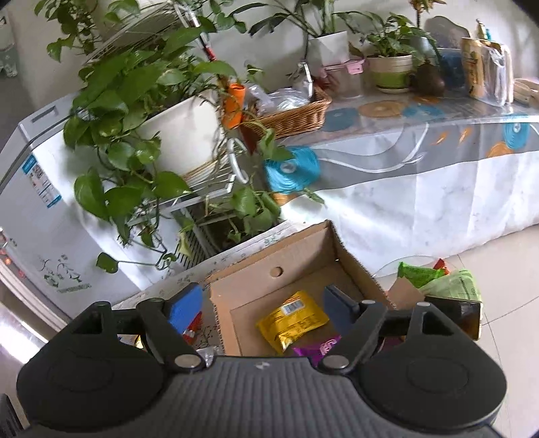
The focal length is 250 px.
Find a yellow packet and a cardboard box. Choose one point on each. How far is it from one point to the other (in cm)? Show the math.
Yellow packet: at (298, 315), depth ≈ 31.0 cm
Cardboard box: at (309, 260), depth ≈ 36.2 cm
Gap across the image ≈ 6.9 cm
Depth gap = 36.2 - 31.0 = 5.2 cm
Distance = √(gap across the image² + depth gap²) = √(6.9² + 5.2²) = 8.6 cm
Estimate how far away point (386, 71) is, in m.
0.494
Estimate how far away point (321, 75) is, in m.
0.551
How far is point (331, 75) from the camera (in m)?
0.541
